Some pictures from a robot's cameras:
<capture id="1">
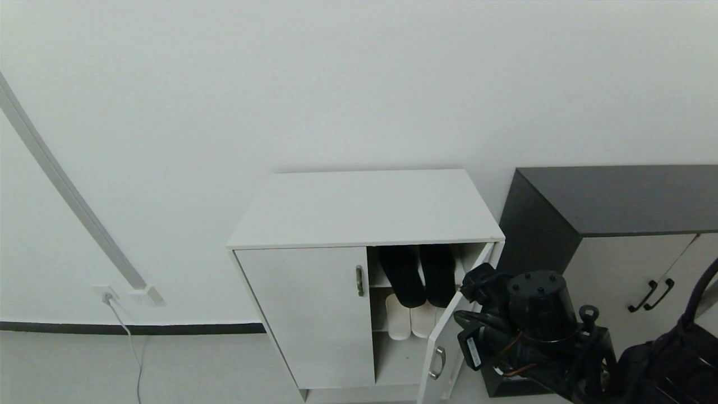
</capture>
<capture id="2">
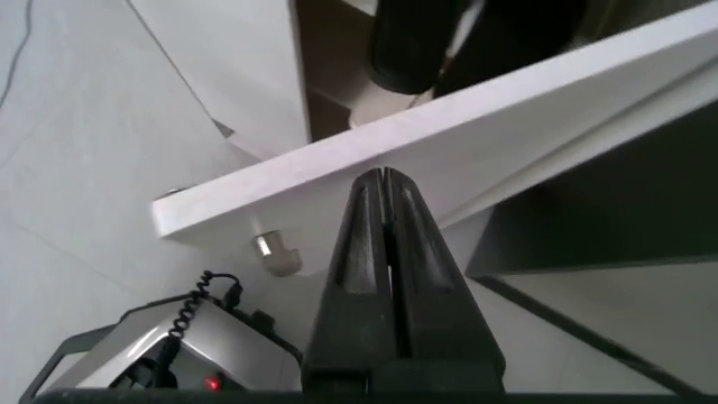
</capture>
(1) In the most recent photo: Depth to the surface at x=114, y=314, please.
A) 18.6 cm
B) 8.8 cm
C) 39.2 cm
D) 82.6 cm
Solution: D)
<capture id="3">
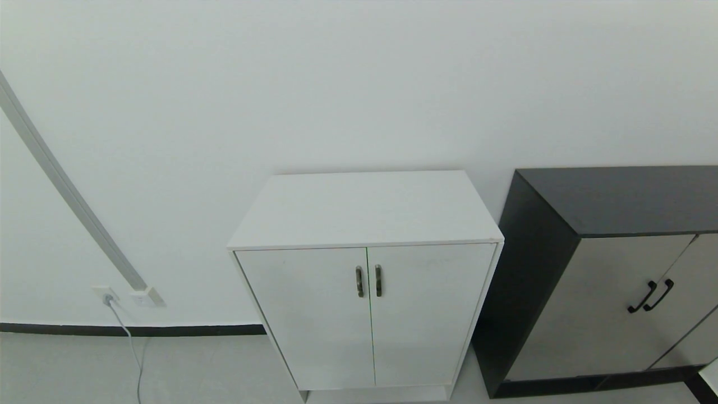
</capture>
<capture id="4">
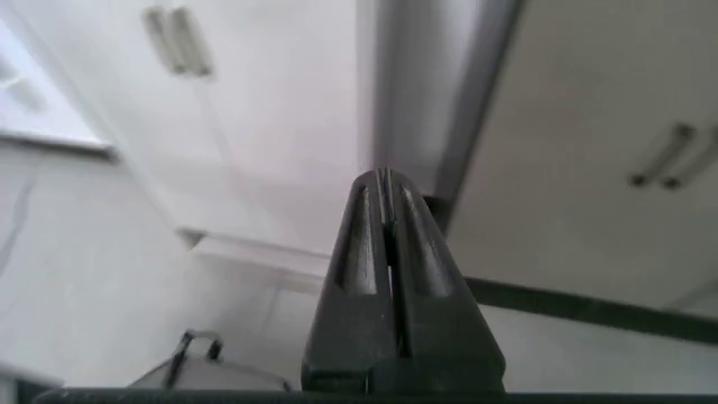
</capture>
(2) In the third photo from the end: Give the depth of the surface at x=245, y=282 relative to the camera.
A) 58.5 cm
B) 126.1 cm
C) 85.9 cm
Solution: C)
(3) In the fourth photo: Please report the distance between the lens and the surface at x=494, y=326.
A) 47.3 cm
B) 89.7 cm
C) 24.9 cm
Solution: B)
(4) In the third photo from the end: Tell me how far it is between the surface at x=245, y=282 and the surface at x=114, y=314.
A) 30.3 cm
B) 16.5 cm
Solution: A)
